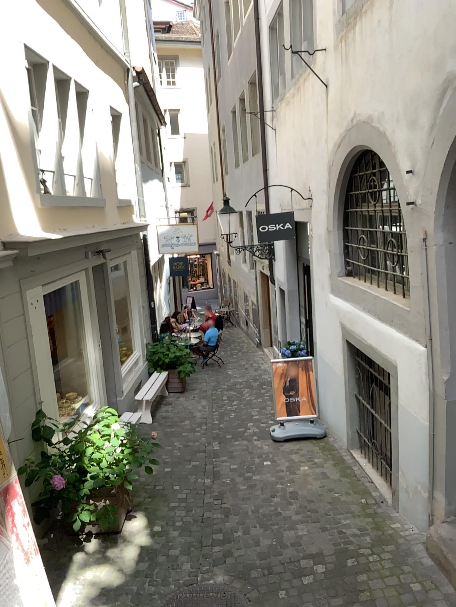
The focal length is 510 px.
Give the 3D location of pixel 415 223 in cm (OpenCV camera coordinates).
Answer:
(146, -62, 398)

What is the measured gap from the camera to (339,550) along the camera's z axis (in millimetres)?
4375

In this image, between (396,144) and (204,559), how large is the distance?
390 cm

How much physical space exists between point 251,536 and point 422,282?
2784mm

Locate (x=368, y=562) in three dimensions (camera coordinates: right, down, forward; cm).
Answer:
(114, 213, 416)

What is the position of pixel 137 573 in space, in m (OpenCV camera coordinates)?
(-0.78, 2.32, 4.33)

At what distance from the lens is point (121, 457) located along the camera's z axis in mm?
4918

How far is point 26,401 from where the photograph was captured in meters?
4.82

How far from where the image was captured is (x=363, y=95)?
468 cm

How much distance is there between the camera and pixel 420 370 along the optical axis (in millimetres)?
4262

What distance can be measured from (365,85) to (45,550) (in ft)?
16.8

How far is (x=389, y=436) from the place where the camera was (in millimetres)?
4887

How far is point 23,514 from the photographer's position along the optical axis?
2.70 meters

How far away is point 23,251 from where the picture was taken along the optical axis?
481 centimetres

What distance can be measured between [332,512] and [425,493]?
39.2 inches

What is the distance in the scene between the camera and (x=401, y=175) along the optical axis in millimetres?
4031
